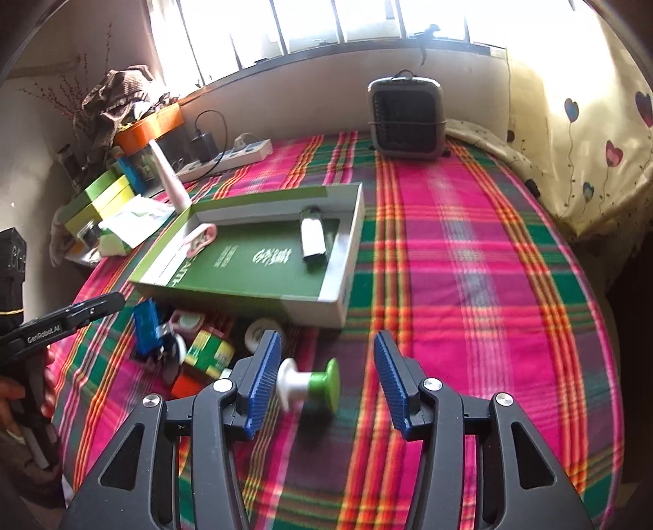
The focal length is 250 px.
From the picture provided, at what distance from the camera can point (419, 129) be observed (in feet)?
1.003

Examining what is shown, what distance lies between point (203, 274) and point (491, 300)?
0.277 metres

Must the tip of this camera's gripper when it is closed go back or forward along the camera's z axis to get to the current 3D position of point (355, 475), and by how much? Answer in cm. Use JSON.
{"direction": "back", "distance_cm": 2.1}

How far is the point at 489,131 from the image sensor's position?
0.395 m

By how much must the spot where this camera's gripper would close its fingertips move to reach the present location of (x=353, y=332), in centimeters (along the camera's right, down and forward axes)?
(1.9, 0.5, 4.7)

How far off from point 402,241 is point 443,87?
17.21 inches

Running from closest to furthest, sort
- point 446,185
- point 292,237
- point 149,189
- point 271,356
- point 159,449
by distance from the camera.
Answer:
point 159,449
point 271,356
point 292,237
point 446,185
point 149,189

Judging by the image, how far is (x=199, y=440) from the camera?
5.0 cm

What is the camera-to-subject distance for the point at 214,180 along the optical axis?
0.461 meters

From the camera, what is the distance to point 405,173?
320 millimetres

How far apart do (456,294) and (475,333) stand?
36 millimetres

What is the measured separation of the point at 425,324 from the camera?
167 millimetres

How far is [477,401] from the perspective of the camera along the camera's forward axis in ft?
0.227

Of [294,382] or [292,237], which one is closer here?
[294,382]

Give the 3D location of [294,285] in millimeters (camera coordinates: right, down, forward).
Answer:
(-27, 10, 217)

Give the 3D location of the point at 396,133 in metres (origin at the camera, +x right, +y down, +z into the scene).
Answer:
(0.108, -0.212, 0.325)

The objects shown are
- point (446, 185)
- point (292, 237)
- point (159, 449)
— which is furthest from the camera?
point (446, 185)

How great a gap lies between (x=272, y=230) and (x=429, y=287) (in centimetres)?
18.0

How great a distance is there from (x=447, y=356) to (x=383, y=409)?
55 mm

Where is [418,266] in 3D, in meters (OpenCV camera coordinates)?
(0.080, -0.006, 0.205)

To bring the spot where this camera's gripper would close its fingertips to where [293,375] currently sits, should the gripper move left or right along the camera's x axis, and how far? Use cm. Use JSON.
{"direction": "left", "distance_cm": 1.9}

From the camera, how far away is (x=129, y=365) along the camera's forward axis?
187 millimetres

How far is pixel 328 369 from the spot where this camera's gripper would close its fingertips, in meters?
0.016

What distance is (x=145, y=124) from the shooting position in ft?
1.509

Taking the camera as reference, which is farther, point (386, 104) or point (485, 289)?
point (386, 104)

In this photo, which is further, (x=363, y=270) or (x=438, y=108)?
(x=438, y=108)

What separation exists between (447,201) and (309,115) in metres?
0.439
